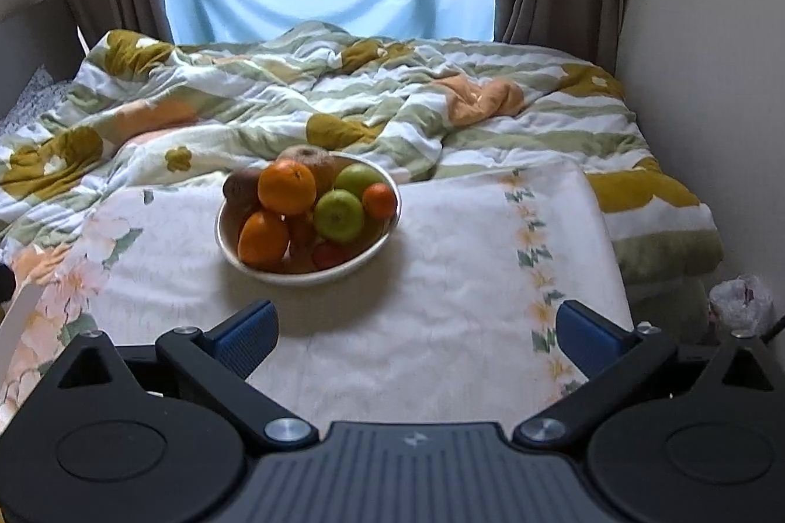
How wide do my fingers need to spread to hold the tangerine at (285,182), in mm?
56 millimetres
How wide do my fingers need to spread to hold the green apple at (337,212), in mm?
51 millimetres
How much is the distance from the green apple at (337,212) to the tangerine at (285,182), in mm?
56 millimetres
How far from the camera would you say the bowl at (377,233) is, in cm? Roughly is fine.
43 centimetres
